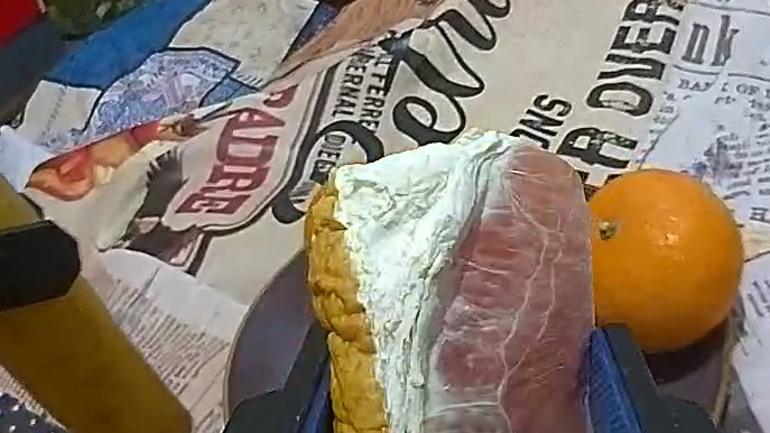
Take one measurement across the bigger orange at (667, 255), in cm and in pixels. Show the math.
Real size: about 6.2 cm
Edge pixels: (664, 171), (671, 349)
Size in pixels = sqrt((671 - 664)^2 + (349 - 171)^2) = 178 px
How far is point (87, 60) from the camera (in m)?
0.93
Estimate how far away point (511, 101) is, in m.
0.43
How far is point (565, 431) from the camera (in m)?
0.11
